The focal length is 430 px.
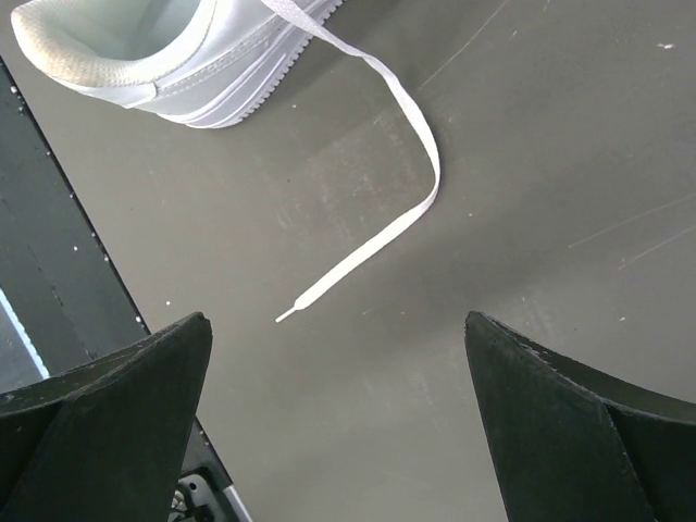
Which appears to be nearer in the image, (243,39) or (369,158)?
(243,39)

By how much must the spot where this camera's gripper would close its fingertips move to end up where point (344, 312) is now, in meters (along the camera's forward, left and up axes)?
(0.133, -0.001, -0.011)

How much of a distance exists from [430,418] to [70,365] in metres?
0.303

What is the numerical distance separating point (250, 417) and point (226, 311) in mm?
83

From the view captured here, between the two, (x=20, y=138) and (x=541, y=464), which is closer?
(x=541, y=464)

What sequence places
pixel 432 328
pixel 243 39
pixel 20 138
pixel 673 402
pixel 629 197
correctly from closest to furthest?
pixel 673 402 < pixel 243 39 < pixel 629 197 < pixel 432 328 < pixel 20 138

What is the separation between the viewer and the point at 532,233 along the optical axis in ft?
0.784

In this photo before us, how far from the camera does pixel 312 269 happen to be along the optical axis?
0.283 metres

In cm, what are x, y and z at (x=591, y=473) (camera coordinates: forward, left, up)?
(7.5, -4.3, -3.7)

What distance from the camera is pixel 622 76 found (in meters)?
0.213

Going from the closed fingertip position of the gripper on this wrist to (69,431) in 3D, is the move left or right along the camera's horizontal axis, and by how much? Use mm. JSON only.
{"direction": "left", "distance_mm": 44}

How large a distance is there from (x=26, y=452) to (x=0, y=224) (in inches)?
15.18

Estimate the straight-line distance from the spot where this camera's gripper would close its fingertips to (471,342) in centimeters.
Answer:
4.6

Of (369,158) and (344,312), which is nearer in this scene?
(369,158)

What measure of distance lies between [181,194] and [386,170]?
0.490 feet

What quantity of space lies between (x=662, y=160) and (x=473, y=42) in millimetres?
115

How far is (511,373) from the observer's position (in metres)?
0.110

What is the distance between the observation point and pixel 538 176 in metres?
0.233

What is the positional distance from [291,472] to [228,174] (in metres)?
0.223

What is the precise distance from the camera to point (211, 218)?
29.8cm

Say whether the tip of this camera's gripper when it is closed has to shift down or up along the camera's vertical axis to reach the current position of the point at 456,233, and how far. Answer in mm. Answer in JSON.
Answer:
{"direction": "up", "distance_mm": 39}

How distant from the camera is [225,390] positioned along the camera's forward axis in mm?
322

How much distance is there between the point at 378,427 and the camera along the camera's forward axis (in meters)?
0.290

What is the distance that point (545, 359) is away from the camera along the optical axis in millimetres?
103

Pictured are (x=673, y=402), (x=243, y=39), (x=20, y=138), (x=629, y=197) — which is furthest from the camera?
(x=20, y=138)

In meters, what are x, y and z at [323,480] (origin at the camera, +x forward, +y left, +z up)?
(0.311, 0.018, -0.158)

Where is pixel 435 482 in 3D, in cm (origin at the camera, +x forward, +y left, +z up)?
(28.5, -5.9, -14.7)
